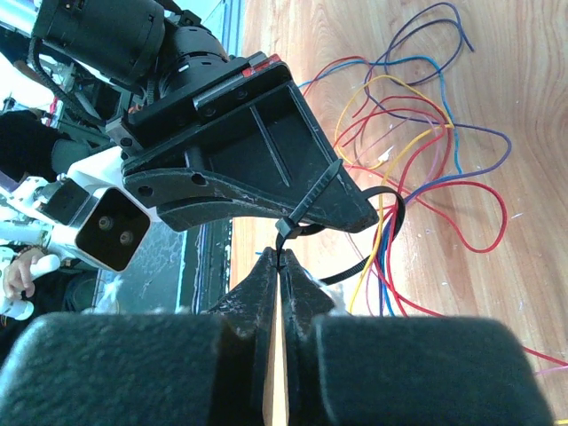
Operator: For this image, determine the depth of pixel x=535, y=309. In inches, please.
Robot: 7.7
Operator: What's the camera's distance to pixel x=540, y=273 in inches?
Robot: 7.8
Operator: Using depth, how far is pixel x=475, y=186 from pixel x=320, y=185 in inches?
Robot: 5.9
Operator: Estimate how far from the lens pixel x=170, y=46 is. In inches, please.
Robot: 8.6
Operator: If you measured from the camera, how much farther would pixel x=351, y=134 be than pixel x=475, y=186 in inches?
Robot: 4.0
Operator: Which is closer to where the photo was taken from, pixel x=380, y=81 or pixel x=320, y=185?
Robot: pixel x=320, y=185
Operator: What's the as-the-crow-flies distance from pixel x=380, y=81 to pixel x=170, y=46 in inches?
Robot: 7.9
